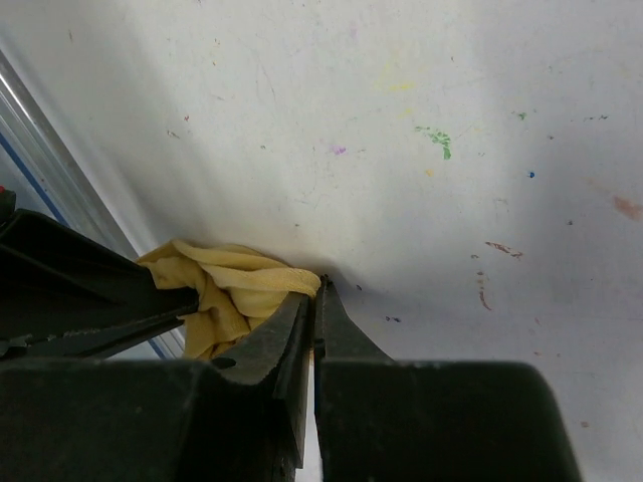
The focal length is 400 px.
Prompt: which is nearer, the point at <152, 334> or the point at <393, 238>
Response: the point at <393, 238>

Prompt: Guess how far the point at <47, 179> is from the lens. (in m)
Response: 0.259 metres

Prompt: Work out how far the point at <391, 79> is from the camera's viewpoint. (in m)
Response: 0.090 metres

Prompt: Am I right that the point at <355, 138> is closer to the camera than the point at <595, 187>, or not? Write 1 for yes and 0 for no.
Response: 0

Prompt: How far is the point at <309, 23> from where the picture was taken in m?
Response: 0.094 metres

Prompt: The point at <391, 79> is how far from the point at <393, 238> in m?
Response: 0.045 metres

